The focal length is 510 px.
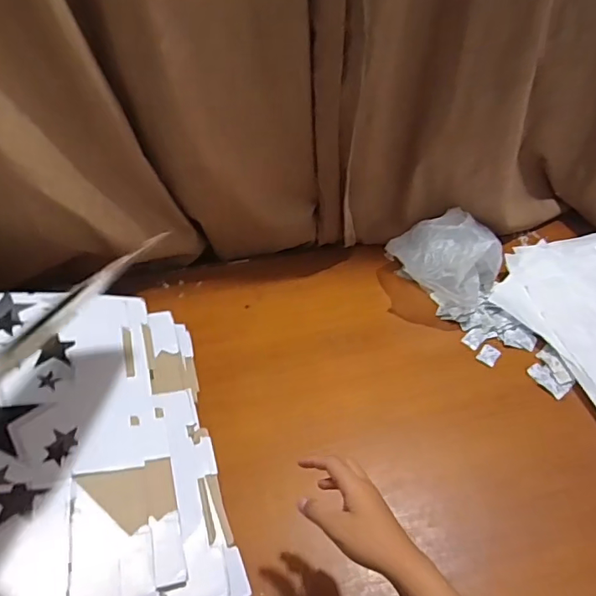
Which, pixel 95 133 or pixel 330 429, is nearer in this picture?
pixel 95 133

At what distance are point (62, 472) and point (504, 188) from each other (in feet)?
2.598

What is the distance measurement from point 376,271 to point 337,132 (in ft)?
0.972

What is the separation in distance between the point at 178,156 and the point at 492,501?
25.79 inches

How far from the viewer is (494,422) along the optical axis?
752mm

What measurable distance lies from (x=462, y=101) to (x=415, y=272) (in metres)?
0.273

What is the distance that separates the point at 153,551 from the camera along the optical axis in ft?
1.894

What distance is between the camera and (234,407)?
2.597ft

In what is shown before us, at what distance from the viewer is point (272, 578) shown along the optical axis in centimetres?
61.5

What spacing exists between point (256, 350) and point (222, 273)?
191 millimetres

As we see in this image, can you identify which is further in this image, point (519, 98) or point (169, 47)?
point (519, 98)

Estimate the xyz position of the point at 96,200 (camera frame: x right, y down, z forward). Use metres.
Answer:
(-0.291, -0.141, 0.759)

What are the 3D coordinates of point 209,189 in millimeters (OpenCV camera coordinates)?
(-136, -167, 805)

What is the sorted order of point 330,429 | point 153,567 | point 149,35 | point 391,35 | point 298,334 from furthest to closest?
point 298,334 > point 330,429 > point 391,35 > point 149,35 > point 153,567

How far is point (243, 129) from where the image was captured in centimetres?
74.2

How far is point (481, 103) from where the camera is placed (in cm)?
74.7

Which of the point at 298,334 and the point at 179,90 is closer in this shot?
the point at 179,90

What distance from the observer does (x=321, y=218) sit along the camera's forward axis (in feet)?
3.069

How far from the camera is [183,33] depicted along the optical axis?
2.080 ft

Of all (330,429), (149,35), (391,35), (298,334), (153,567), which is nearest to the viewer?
(153,567)

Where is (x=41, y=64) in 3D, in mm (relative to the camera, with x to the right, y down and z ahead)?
(-299, -273, 617)

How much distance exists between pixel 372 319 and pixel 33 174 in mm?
561

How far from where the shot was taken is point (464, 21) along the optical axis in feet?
2.277
